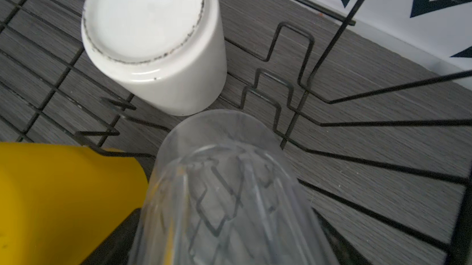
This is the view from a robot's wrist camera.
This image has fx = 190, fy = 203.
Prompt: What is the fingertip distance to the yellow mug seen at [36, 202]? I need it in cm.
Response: 8.2

